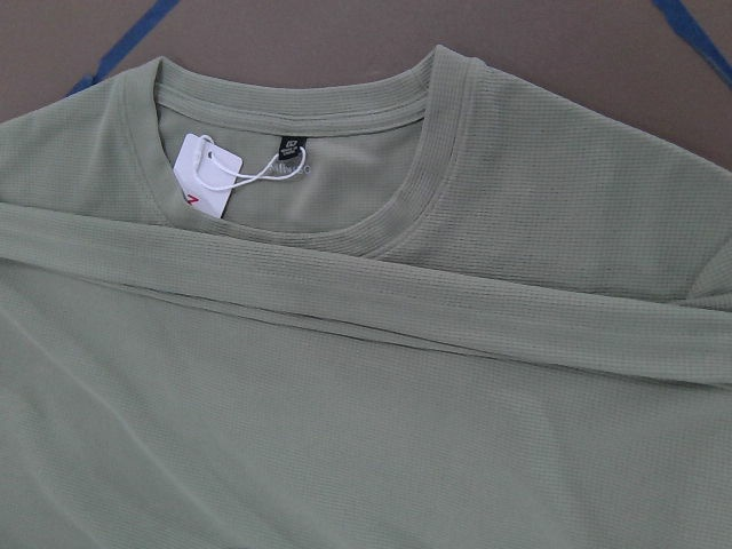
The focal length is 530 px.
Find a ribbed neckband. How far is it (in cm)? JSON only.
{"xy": [432, 90], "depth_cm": 27.8}
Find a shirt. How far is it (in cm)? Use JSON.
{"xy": [451, 336], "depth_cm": 28.5}
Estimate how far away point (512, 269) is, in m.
0.278
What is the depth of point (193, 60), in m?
0.306
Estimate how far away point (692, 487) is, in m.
0.268
